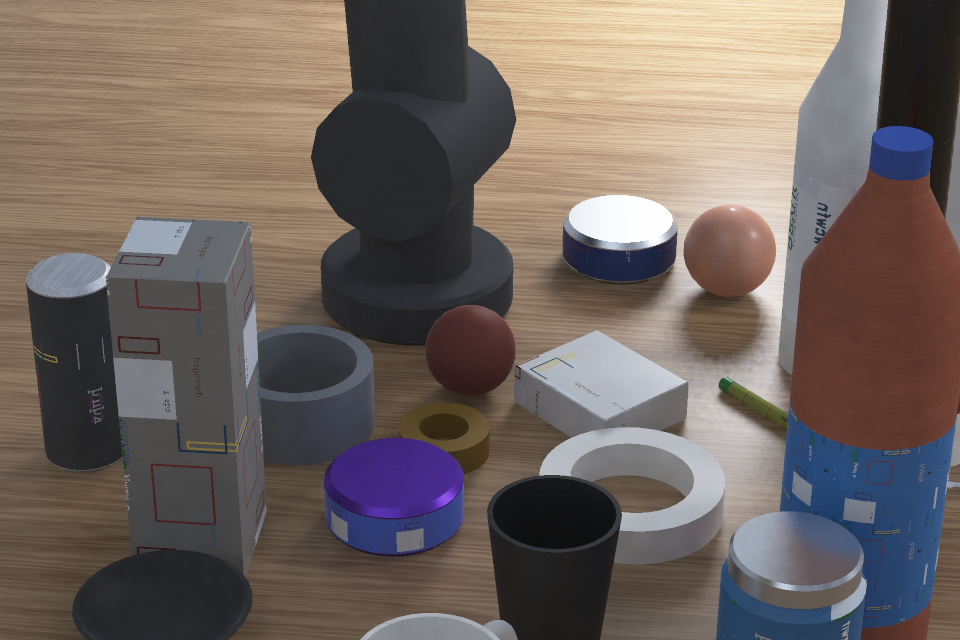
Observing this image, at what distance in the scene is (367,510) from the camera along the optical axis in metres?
1.27

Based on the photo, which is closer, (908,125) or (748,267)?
(908,125)

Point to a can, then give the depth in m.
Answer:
(74, 361), 1.321 m

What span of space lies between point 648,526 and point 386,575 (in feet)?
0.52

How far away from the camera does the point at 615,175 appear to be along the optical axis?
1743 mm

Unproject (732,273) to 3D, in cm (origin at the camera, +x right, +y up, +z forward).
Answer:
(17.9, 3.3, 153.2)

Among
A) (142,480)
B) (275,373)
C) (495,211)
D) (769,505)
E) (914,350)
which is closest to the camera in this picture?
(914,350)

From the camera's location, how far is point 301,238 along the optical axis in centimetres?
164.6

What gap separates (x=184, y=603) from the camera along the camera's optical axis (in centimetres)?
124.3

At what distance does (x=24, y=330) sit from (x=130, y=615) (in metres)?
0.35

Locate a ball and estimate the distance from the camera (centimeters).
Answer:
[470,350], 141.1 centimeters

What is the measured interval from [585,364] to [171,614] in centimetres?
34.3

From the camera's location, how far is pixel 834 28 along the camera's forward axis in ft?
6.62

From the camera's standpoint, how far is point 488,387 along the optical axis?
4.686 ft

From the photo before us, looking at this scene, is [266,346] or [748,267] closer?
[266,346]

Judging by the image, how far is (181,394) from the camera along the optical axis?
1.21 meters

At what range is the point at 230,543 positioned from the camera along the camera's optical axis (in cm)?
125.4

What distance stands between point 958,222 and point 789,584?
31.7 centimetres

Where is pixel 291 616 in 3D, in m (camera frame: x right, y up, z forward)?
(-0.108, -0.171, 1.240)
